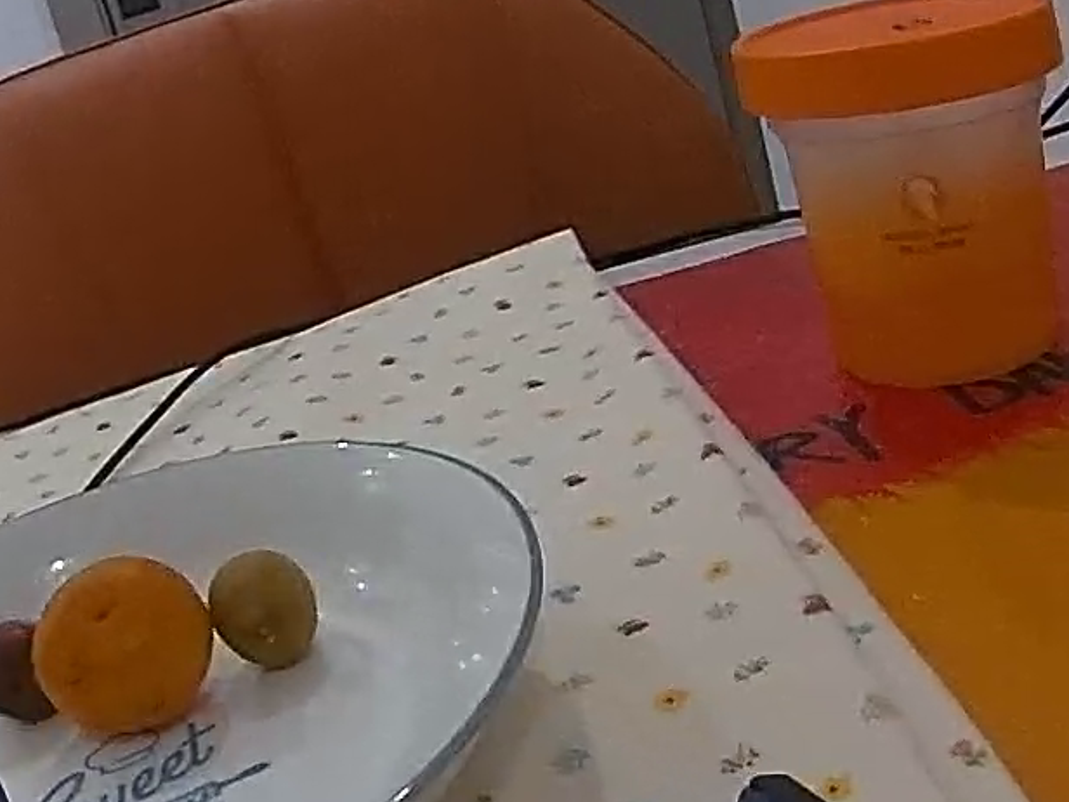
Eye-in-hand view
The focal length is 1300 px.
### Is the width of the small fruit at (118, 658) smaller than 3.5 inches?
yes

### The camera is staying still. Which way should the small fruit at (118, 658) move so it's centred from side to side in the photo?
right

